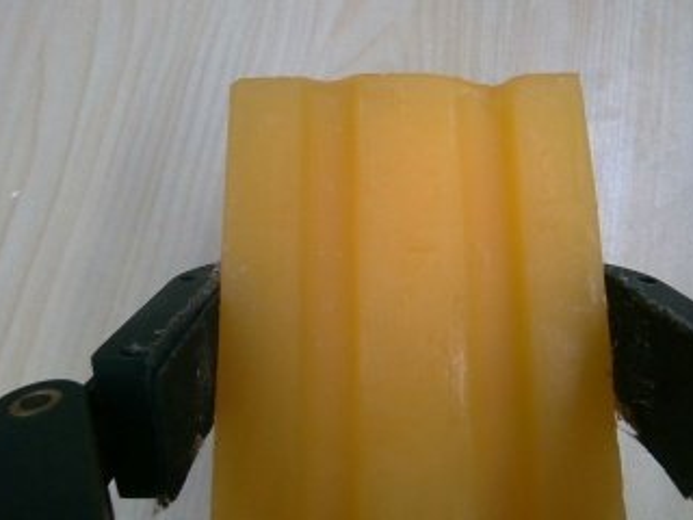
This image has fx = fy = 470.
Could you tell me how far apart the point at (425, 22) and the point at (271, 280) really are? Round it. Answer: About 16 centimeters, straight-line.
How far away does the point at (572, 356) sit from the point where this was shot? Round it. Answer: 8 centimeters or so.
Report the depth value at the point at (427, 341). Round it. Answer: I'd say 8 centimeters.
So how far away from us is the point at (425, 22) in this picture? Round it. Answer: Roughly 19 centimeters from the viewpoint.
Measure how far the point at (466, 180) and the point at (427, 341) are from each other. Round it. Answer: ~3 centimeters
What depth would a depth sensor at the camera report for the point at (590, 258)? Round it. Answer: 8 centimeters.
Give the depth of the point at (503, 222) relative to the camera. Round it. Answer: Looks like 8 centimeters.
